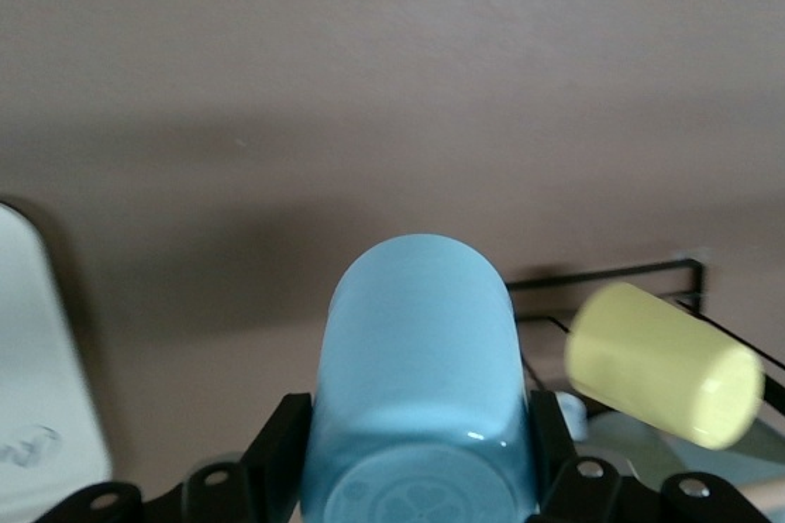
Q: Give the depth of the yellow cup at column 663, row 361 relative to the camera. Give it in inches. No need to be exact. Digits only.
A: 11
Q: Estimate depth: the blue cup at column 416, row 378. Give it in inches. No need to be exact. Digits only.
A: 5
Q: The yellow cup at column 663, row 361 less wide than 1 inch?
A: no
